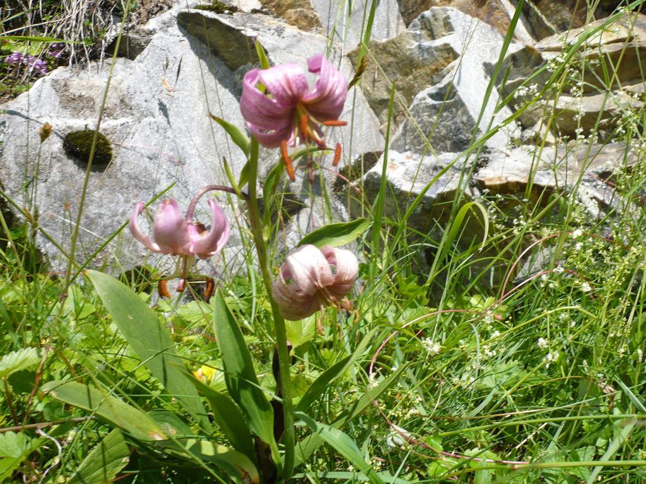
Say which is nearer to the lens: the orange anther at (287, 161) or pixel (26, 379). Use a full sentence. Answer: Between the orange anther at (287, 161) and pixel (26, 379), the one closer to the camera is the orange anther at (287, 161).
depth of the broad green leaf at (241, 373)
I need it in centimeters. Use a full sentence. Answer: The broad green leaf at (241, 373) has a depth from the camera of 43.7 centimeters.
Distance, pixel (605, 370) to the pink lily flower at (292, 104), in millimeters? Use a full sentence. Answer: The estimated distance from the pink lily flower at (292, 104) to pixel (605, 370) is 262 millimeters.
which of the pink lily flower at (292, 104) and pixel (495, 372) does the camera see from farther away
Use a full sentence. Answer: Comparing the pink lily flower at (292, 104) with pixel (495, 372), the object at greater depth is pixel (495, 372).
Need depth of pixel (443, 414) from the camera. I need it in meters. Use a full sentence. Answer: Seen from the camera, pixel (443, 414) lies at a depth of 0.489 meters.
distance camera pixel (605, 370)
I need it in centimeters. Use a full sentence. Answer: Looking through the camera, pixel (605, 370) is about 48.4 centimeters away.
